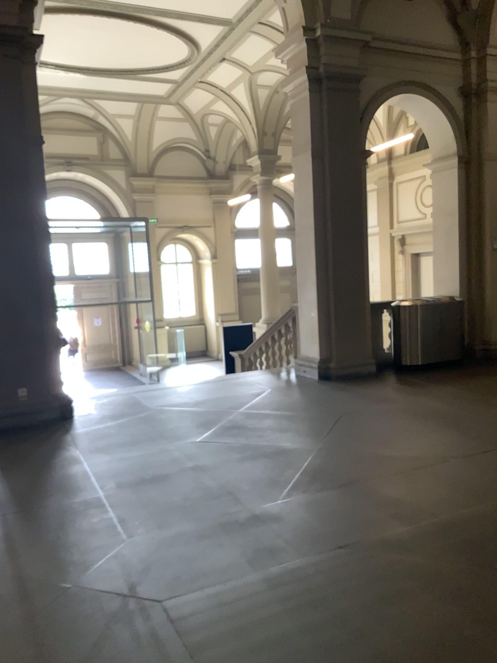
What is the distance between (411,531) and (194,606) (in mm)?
1338

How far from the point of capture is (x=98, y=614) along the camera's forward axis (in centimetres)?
257

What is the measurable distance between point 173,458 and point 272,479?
100 centimetres

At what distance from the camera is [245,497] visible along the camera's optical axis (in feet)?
12.5

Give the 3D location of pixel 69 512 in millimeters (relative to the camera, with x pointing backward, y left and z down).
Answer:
(-3678, 1175, 1248)

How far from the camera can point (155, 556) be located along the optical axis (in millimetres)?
3047

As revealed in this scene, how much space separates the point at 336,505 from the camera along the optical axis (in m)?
3.60

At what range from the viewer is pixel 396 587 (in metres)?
2.63

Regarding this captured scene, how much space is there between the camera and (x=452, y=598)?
2533 millimetres

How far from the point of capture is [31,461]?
4.79 meters

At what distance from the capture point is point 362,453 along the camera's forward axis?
4.56m

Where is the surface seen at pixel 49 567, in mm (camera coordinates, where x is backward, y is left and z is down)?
(-2994, 1068, 1309)

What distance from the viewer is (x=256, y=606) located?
2.55 meters

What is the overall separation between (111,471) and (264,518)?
60.7 inches

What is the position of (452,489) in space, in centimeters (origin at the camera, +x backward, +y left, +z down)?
(-373, -138, 111)
